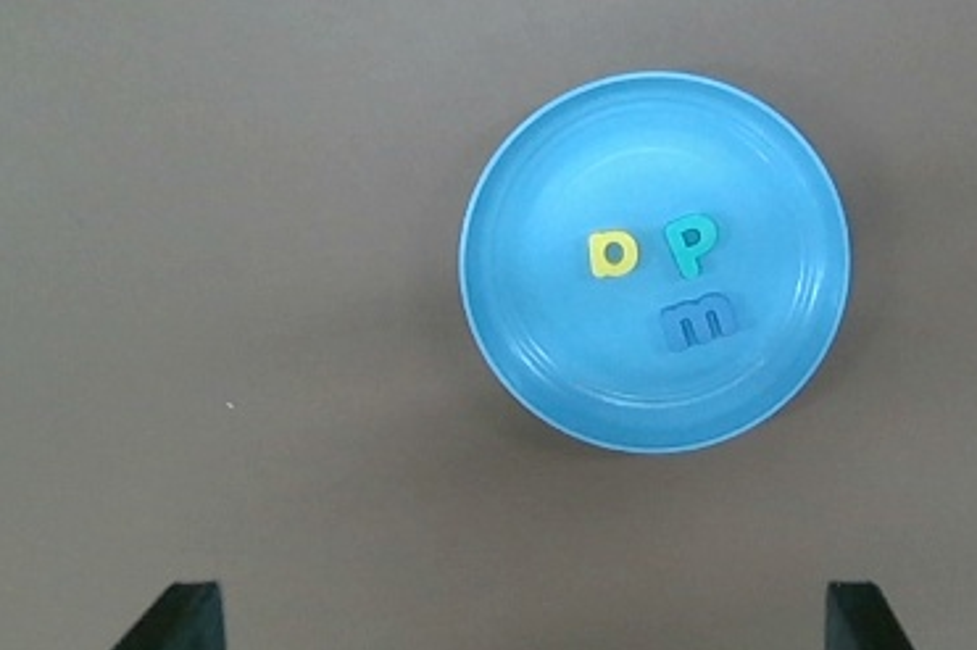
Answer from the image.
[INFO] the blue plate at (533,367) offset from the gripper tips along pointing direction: 37 cm.
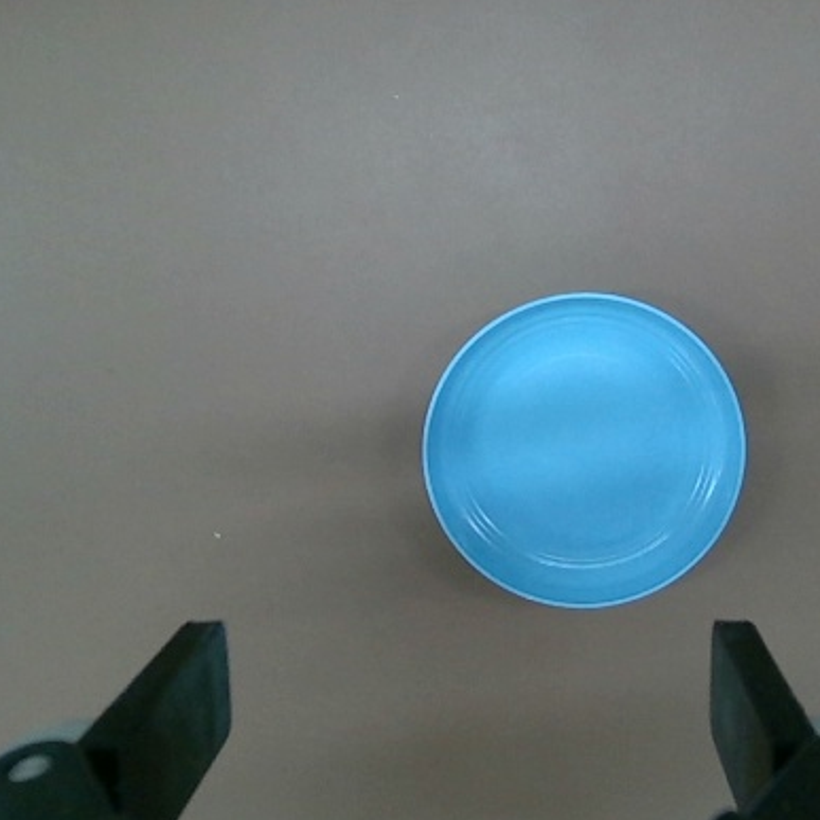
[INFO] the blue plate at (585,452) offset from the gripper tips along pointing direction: 35 cm.
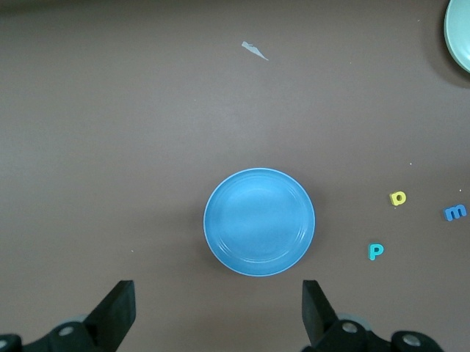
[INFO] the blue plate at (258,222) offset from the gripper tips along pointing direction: 35 cm.
